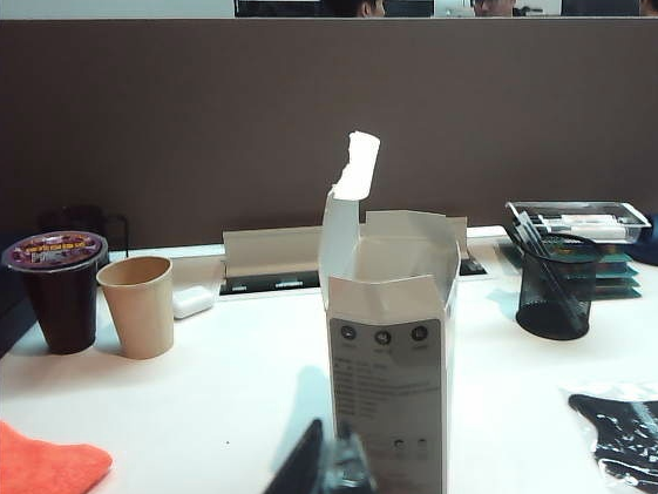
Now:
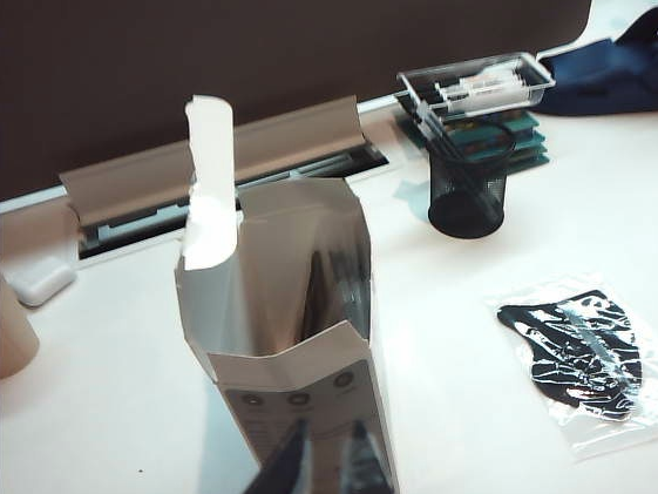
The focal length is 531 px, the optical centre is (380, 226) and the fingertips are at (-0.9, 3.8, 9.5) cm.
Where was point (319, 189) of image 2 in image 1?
[428, 223]
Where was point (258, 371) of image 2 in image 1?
[359, 298]
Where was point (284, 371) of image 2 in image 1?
[378, 302]
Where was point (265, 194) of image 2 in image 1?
[384, 217]
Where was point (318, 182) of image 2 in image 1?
[427, 217]
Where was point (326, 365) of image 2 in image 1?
[409, 311]
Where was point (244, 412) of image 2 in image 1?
[338, 346]
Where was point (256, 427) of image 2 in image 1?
[342, 367]
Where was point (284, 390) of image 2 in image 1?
[374, 323]
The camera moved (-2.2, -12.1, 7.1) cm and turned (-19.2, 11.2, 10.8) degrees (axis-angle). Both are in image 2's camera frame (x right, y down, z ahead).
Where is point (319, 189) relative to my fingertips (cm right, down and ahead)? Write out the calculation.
In image 1: (428, 223)
Lens distortion: small
Corrected for the turn = (428, 223) rotated by (19.2, -11.2, -10.8) degrees = (304, 38)
Disparity in y = 38 - 189 = -151 px
Pixels from centre = 38 - 226 = -188 px
Depth = (focal length * move down - pixels from centre * move ahead) / disparity = (531 * (-12.1) - (-188) * 7.1) / (-151) = (-6425.1 - (-1334.8)) / (-151) = -5090.3 / (-151) = 33.7 cm
Right of the camera = (x - centre x) * depth / focal length = (319 - 380) * 33.7 / 531 = -3.9 cm
Down from the camera = (y - centre y) * depth / focal length = (189 - 226) * 33.7 / 531 = -2.3 cm
Offset = (right, down, depth) - fingertips = (-3.9, -2.3, 33.7) - (-0.9, 3.8, 9.5) = (-3.0, -6.1, 24.2) cm
Between the fingers? no
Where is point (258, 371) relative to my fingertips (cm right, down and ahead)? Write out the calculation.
In image 1: (359, 298)
Lens distortion: small
Corrected for the turn = (359, 298) rotated by (19.2, -11.2, -10.8) degrees = (249, 131)
Disparity in y = 131 - 371 = -240 px
Pixels from centre = 131 - 226 = -95 px
Depth = (focal length * move down - pixels from centre * move ahead) / disparity = (531 * (-12.1) - (-95) * 7.1) / (-240) = (-6425.1 - (-674.5)) / (-240) = -5750.6 / (-240) = 24.0 cm
Right of the camera = (x - centre x) * depth / focal length = (258 - 380) * 24.0 / 531 = -5.5 cm
Down from the camera = (y - centre y) * depth / focal length = (371 - 226) * 24.0 / 531 = 6.6 cm
Offset = (right, down, depth) - fingertips = (-5.5, 6.6, 24.0) - (-0.9, 3.8, 9.5) = (-4.6, 2.8, 14.5) cm
Between the fingers? no
